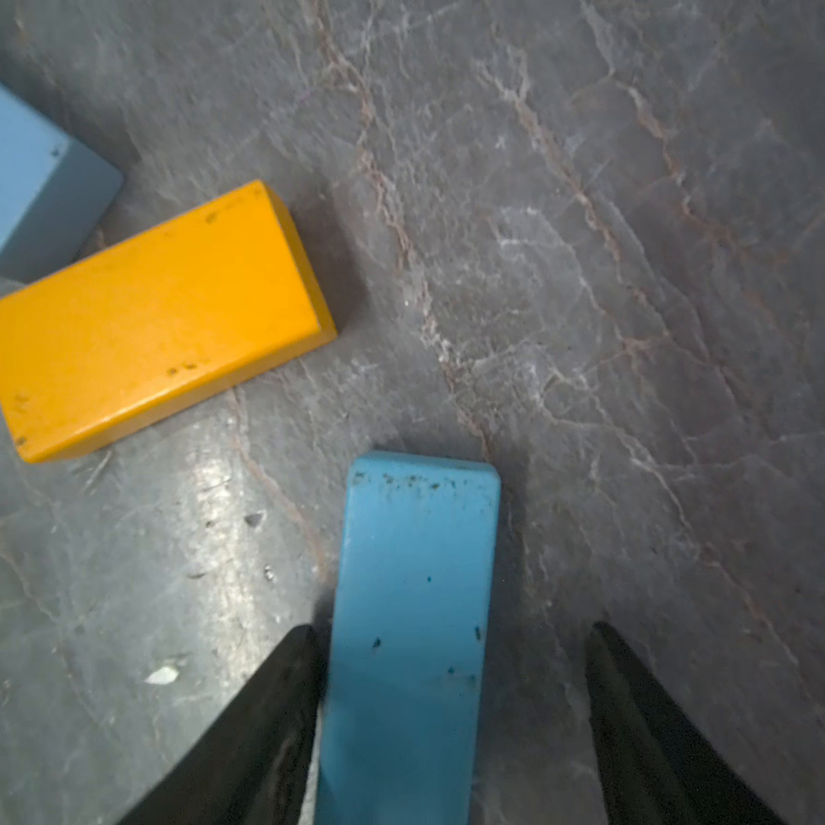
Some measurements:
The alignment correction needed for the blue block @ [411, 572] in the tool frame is 0.3 inches left and 0.9 inches up.
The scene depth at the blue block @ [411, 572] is 3.4 inches.
